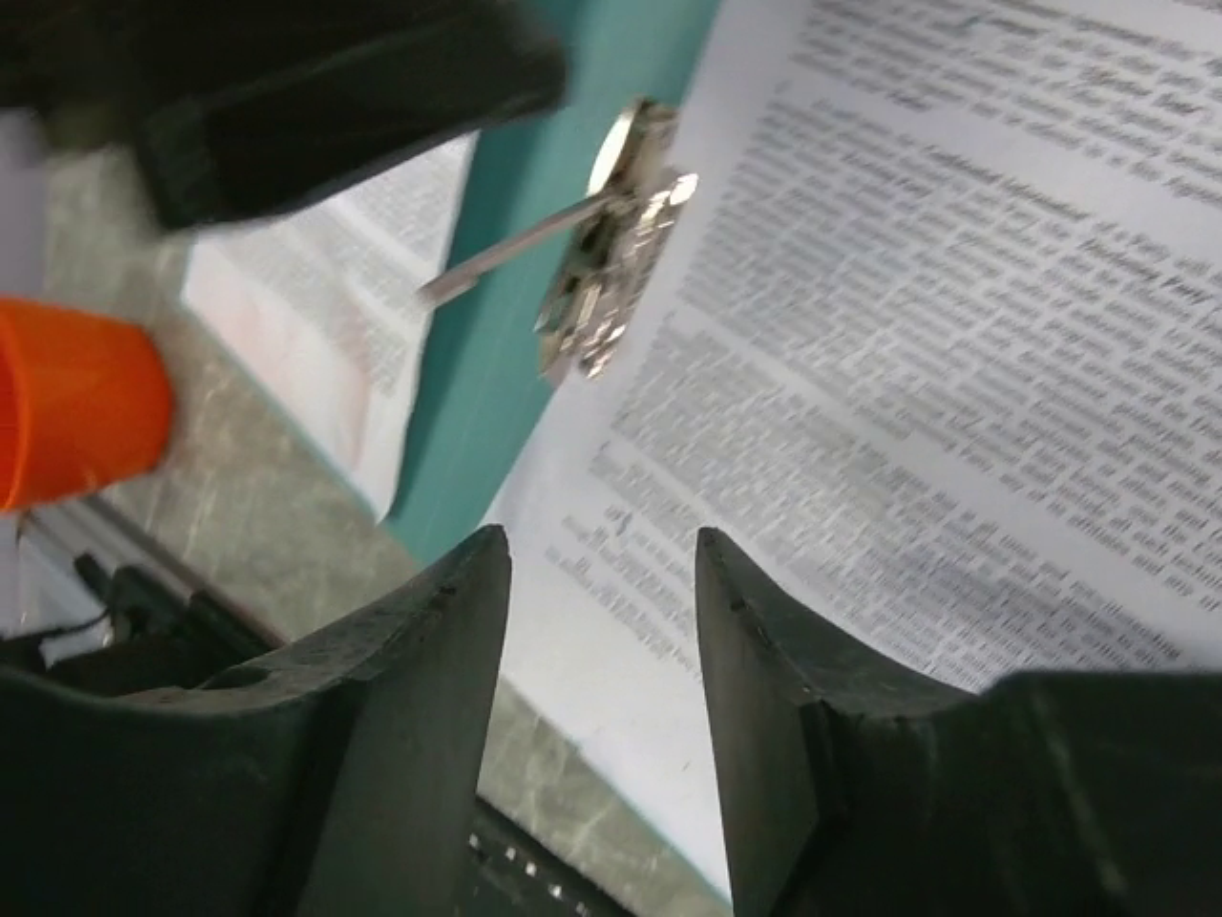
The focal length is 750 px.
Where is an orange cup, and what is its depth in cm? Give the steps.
Position in the image: (86, 400)
Endpoints: (85, 314), (85, 491)
Span in the image = 491 - 314 = 177 px
Physical span ≈ 10.1 cm
Distance = focal length × physical span / span in the image = 750 × 10.1 / 177 = 42.8 cm
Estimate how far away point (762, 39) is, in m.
0.206
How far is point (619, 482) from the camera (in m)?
0.248
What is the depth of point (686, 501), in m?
0.233
